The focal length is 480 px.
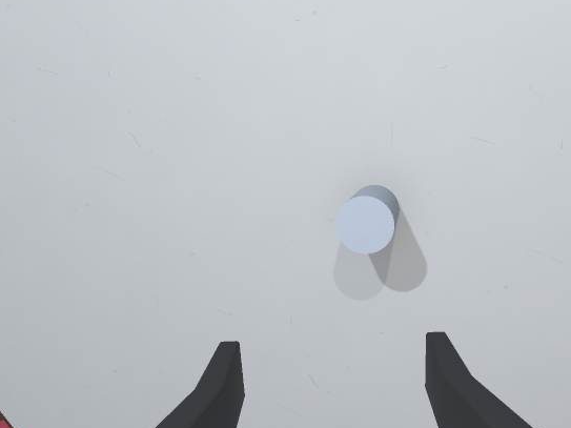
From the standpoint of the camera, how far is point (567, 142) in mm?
370

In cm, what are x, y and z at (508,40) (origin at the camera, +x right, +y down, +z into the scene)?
(17.9, -14.0, 37.1)

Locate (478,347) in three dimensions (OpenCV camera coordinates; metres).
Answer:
(0.176, 0.122, 0.419)

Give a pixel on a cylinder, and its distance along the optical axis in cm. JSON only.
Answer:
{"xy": [368, 219], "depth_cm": 35.5}

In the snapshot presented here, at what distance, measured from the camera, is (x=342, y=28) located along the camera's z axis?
1.333ft

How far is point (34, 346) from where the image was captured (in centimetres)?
55.6

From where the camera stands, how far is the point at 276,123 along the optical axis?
43.7 centimetres

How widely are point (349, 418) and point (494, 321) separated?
0.172 m

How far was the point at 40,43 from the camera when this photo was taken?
488 millimetres

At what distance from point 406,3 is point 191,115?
8.37 inches

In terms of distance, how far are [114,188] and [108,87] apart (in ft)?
0.312

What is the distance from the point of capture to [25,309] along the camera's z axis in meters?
0.550

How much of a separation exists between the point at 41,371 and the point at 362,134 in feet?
1.424

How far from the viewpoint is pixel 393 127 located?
0.408 meters

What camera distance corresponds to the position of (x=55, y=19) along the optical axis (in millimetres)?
479
